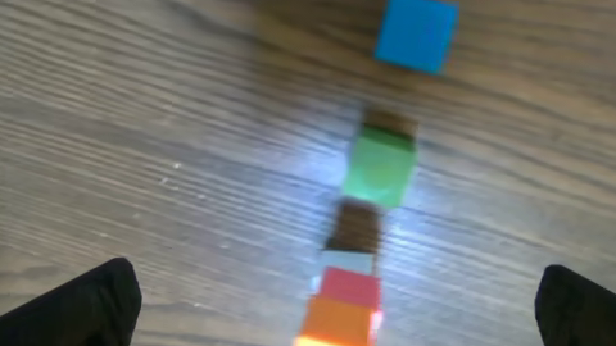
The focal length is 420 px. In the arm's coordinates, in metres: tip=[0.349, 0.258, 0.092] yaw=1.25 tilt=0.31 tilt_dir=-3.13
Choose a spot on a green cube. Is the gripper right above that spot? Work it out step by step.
Green cube: at (383, 155)
Spot straight below the gripper: (357, 189)
Error right in the picture ≈ 0.010 m
Error up in the picture ≈ 0.015 m
Picture right, in the arm's axes = (cos(yaw), sin(yaw)) = (cos(1.25), sin(1.25)) = (0.315, 0.949)
Picture up, in the arm's axes = (-sin(yaw), cos(yaw)) = (-0.949, 0.315)
Move = error right · picture right + error up · picture up = 0.010 · (0.315, 0.949) + 0.015 · (-0.949, 0.315) = (-0.011, 0.014) m
Goal = tip + move = (0.349, 0.258) + (-0.011, 0.014) = (0.338, 0.272) m
Distance to move = √((-0.011)² + 0.014²) = 0.018 m
Lined up (within 0.02 m)? 0.018 < 0.02, so yes
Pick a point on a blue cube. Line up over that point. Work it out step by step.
Blue cube: at (420, 17)
Spot straight below the gripper: (357, 189)
Error right in the picture ≈ 0.021 m
Error up in the picture ≈ 0.069 m
Picture right, in the arm's axes = (cos(yaw), sin(yaw)) = (cos(1.25), sin(1.25)) = (0.315, 0.949)
Picture up, in the arm's axes = (-sin(yaw), cos(yaw)) = (-0.949, 0.315)
Move = error right · picture right + error up · picture up = 0.021 · (0.315, 0.949) + 0.069 · (-0.949, 0.315) = (-0.059, 0.042) m
Goal = tip + move = (0.349, 0.258) + (-0.059, 0.042) = (0.290, 0.300) m
Distance to move = √((-0.059)² + 0.042²) = 0.072 m
Already lined up (within 0.02 m)? 0.072 ≥ 0.02, so no
